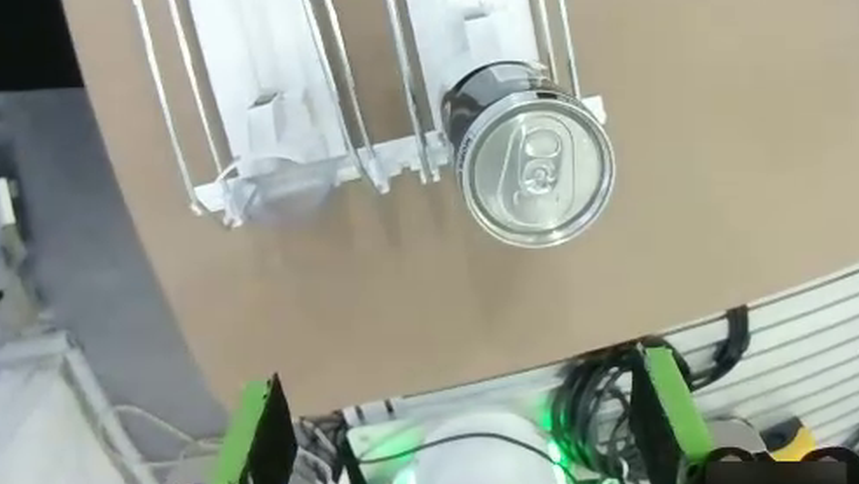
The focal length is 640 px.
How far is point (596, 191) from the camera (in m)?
0.217
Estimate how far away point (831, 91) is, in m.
0.361
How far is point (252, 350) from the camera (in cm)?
40.2
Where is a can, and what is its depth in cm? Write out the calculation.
Pixel: (533, 152)
Edges: (458, 176), (602, 128)
Apparent size = √((602 - 458)² + (176 - 128)²) = 152 px
True size ≈ 5.2 cm
Distance = focal length · true size / apparent size = 640 · 5.2 / 152 = 21.9 cm
